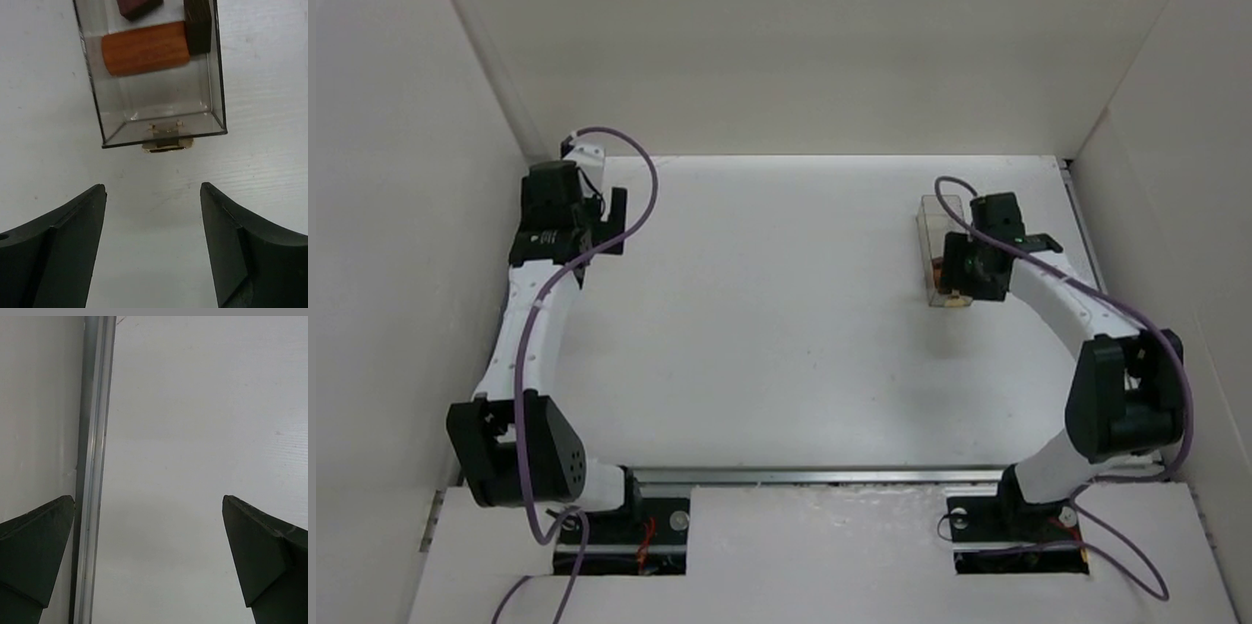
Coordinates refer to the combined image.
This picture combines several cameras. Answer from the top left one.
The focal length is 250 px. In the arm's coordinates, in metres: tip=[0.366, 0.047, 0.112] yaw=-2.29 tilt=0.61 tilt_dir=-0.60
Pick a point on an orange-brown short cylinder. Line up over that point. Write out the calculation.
Orange-brown short cylinder: pixel (144, 56)
Spot straight below the gripper: (163, 152)
Error right in the picture ≈ -0.010 m
Error up in the picture ≈ 0.078 m
Picture right, in the arm's axes = (cos(yaw), sin(yaw)) = (cos(-2.29), sin(-2.29)) = (-0.659, -0.752)
Picture up, in the arm's axes = (-sin(yaw), cos(yaw)) = (0.752, -0.659)
Move = error right × picture right + error up × picture up = -0.010 × (-0.659, -0.752) + 0.078 × (0.752, -0.659) = (0.065, -0.044) m
Target = tip + move = (0.366, 0.047) + (0.065, -0.044) = (0.431, 0.003) m
Length of the move = √(0.065² + (-0.044)²) = 0.078 m
Lined up before the move (within 0.02 m)? 0.078 ≥ 0.02, so no
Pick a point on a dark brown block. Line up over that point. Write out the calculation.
Dark brown block: pixel (197, 26)
Spot straight below the gripper: (163, 152)
Error right in the picture ≈ 0.026 m
Error up in the picture ≈ 0.095 m
Picture right, in the arm's axes = (cos(yaw), sin(yaw)) = (cos(-2.29), sin(-2.29)) = (-0.659, -0.752)
Picture up, in the arm's axes = (-sin(yaw), cos(yaw)) = (0.752, -0.659)
Move = error right × picture right + error up × picture up = 0.026 × (-0.659, -0.752) + 0.095 × (0.752, -0.659) = (0.054, -0.082) m
Target = tip + move = (0.366, 0.047) + (0.054, -0.082) = (0.420, -0.035) m
Length of the move = √(0.054² + (-0.082)²) = 0.098 m
Lined up before the move (within 0.02 m)? 0.098 ≥ 0.02, so no
